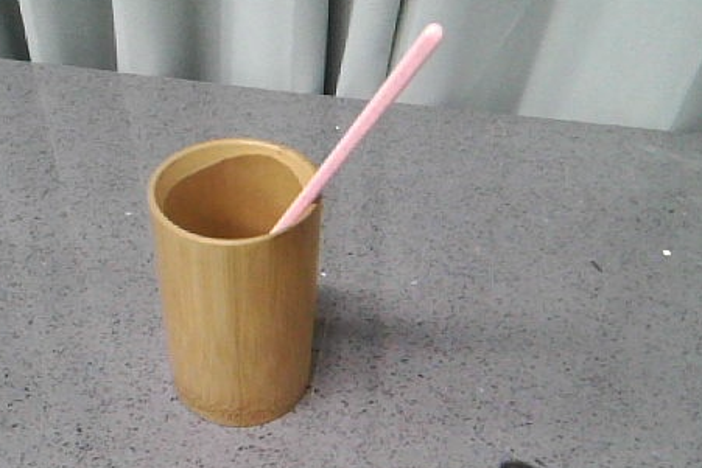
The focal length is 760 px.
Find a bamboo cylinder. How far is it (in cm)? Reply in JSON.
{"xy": [237, 283], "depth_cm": 33.3}
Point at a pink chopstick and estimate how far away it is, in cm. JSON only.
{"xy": [427, 41], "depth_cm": 27.6}
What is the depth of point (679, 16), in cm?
57.9
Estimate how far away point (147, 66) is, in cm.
69.1
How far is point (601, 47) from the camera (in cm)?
62.7
